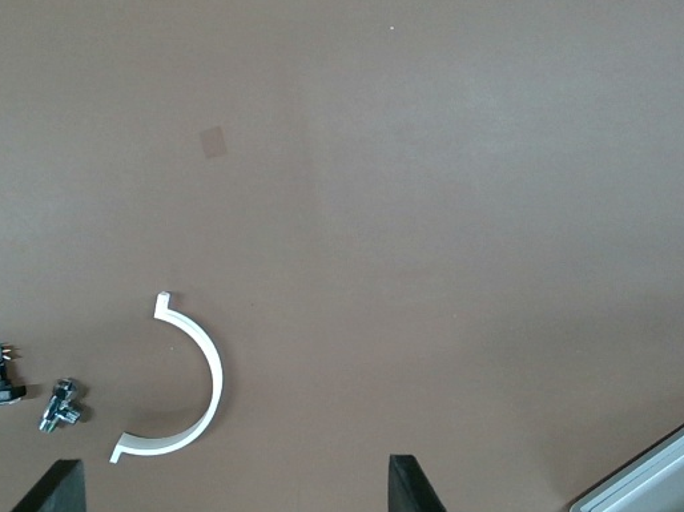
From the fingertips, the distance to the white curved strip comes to 43cm.
